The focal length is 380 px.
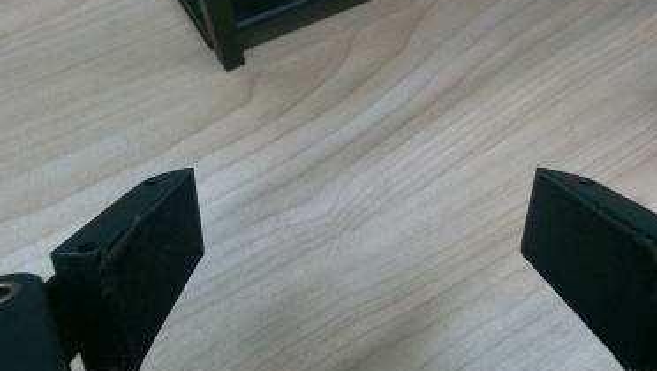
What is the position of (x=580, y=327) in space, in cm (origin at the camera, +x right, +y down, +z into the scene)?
(8.7, 4.9, 13.1)

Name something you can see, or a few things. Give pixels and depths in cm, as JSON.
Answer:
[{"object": "rack leg", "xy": [221, 27], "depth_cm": 16.8}]

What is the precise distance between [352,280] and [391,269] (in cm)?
1.5

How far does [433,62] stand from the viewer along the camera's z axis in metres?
0.193

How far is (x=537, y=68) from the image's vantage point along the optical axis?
0.194 meters

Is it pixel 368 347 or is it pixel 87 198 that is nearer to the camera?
pixel 368 347

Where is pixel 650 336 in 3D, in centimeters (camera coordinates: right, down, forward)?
(5.5, 2.6, 6.5)

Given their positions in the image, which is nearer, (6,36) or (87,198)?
(87,198)

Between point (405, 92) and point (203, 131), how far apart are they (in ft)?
0.310

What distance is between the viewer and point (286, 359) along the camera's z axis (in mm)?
123

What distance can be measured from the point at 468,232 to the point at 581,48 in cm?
13.5

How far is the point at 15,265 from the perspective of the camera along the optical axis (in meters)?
0.134

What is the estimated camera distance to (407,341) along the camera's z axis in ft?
0.418

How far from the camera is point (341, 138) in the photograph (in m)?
0.167

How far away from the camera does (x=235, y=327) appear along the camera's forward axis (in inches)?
5.02

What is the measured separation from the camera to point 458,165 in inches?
6.41

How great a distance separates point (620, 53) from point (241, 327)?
23.3 cm

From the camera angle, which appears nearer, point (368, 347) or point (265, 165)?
point (368, 347)
